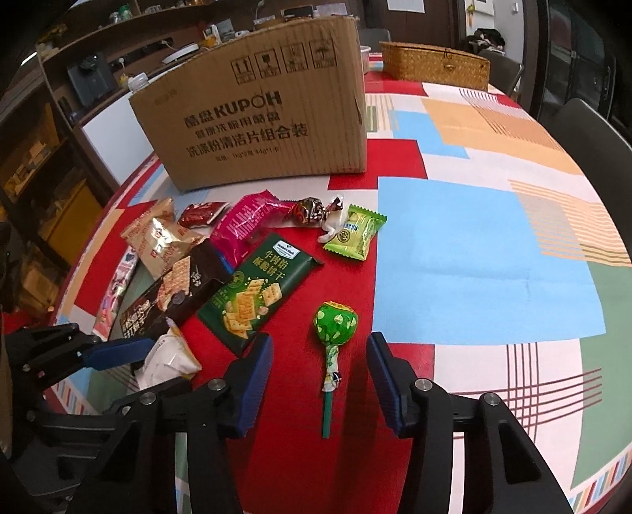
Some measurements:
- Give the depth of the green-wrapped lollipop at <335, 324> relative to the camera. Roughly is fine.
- 126mm
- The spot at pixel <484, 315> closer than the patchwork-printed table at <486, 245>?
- yes
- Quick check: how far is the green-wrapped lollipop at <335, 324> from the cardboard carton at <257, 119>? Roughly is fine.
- 179mm
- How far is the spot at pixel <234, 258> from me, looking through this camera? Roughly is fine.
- 176mm
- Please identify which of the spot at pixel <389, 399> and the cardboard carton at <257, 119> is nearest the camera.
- the spot at pixel <389, 399>
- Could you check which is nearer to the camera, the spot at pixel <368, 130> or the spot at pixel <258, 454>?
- the spot at pixel <258, 454>
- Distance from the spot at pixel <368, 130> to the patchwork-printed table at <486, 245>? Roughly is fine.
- 211mm
